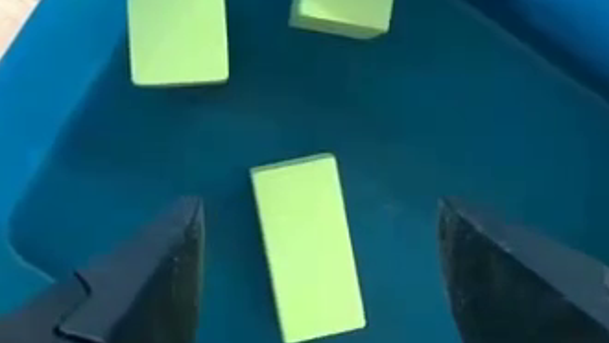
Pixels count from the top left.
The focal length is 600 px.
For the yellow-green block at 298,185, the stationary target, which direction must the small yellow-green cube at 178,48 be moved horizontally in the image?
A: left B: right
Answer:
B
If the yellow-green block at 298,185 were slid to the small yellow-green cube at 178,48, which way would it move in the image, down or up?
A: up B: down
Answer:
A
